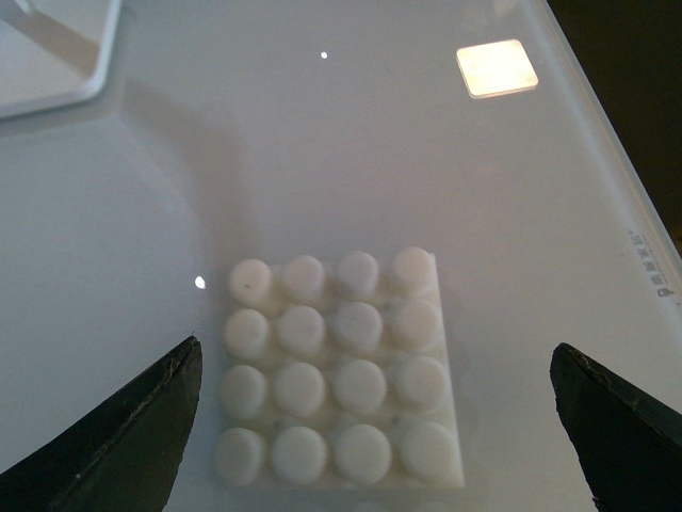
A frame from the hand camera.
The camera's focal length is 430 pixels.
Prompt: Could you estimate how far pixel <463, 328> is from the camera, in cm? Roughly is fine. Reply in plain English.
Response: Looks like 22 centimeters.

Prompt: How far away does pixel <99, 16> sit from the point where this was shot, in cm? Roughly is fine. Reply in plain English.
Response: Around 40 centimeters.

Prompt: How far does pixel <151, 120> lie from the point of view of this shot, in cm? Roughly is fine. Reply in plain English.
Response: Its depth is about 33 centimeters.

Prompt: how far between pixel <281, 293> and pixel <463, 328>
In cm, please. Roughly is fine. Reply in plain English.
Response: It comes to 10 centimeters.

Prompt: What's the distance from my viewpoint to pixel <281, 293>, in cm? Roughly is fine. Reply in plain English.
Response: Around 24 centimeters.

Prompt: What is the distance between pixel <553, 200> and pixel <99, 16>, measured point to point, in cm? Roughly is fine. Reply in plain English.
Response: Just about 43 centimeters.

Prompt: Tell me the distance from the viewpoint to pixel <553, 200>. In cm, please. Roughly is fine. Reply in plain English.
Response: 26 centimeters.

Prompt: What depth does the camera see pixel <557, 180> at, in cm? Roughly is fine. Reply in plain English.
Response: Its depth is about 26 centimeters.

